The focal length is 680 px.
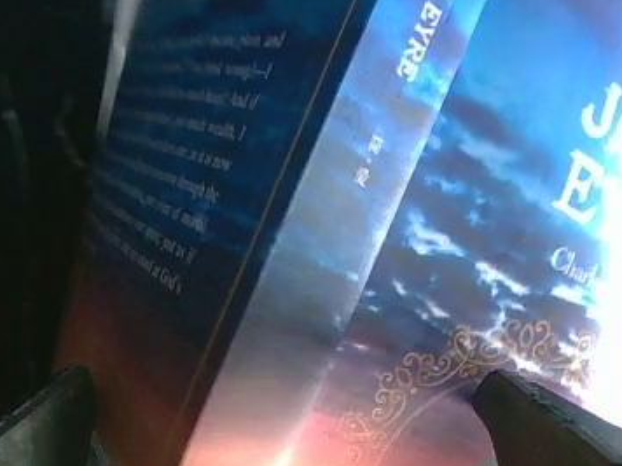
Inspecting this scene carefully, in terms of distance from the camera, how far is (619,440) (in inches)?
3.97

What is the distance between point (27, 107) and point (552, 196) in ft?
0.426

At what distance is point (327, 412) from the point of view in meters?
0.121

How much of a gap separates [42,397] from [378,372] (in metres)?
0.061

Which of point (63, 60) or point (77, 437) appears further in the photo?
point (63, 60)

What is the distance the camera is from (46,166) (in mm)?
196

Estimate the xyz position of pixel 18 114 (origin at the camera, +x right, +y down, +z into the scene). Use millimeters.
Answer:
(-73, -29, 172)

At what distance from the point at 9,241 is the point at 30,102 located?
0.037 m

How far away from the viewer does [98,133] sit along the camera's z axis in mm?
237

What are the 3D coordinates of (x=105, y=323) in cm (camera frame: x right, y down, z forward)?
(-4.8, 2.1, 15.6)

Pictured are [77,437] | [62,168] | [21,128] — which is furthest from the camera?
[62,168]

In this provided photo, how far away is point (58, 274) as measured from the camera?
0.227 metres

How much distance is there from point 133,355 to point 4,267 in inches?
2.62

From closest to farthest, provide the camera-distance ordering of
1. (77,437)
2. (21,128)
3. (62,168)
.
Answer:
(77,437) → (21,128) → (62,168)

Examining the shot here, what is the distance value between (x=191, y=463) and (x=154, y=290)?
0.039m

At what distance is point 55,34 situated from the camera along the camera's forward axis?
0.184 metres

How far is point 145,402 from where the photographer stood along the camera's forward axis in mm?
127

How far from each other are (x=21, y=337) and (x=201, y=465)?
4.51 inches

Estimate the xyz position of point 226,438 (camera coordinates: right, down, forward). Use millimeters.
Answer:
(-14, 35, 114)

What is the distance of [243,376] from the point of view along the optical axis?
11.2cm

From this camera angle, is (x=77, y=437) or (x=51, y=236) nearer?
(x=77, y=437)

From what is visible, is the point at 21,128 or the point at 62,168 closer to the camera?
the point at 21,128

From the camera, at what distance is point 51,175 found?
20.2 centimetres
